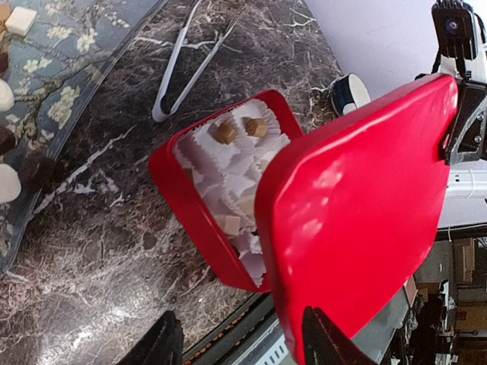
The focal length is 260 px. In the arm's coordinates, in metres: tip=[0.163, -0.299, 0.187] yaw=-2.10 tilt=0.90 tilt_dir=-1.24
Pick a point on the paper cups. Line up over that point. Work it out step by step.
Paper cups: pixel (242, 163)
Where the gripper would land: (125, 272)
Gap right in the image ≈ 0.130 m
Gap up in the image ≈ 0.126 m
Image right, in the arm's axes = (cos(yaw), sin(yaw)) = (cos(-2.10), sin(-2.10)) = (-0.505, -0.863)
Image up, in the arm's axes = (-sin(yaw), cos(yaw)) = (0.863, -0.505)
Move = gap right × image right + gap up × image up = 0.130 × (-0.505, -0.863) + 0.126 × (0.863, -0.505) = (0.043, -0.176) m
Goal = tip + move = (0.163, -0.299) + (0.043, -0.176) = (0.206, -0.475) m
Distance to move = √(0.043² + (-0.176)²) = 0.181 m
Lined up before moving (within 0.02 m)? 0.181 ≥ 0.02, so no
